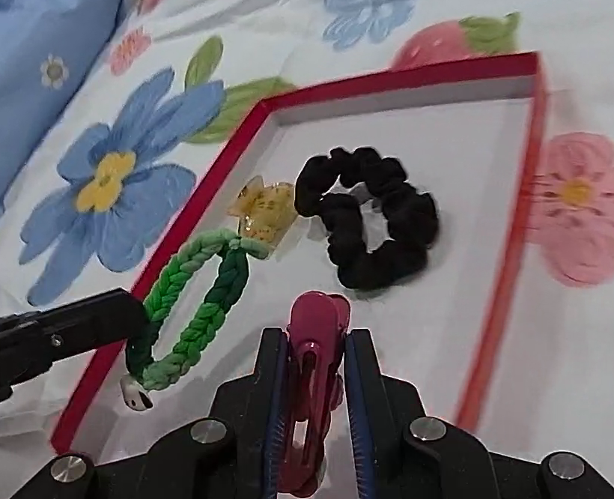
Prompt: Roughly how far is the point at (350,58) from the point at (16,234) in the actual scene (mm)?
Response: Somewhere around 434 mm.

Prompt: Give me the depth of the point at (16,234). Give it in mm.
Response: Somewhere near 481 mm.

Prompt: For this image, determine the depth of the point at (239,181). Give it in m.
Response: 0.324 m, roughly.

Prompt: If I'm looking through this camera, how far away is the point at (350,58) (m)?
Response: Its depth is about 0.348 m.

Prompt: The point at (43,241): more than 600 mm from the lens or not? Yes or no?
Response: no

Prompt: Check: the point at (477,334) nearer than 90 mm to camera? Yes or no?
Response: no

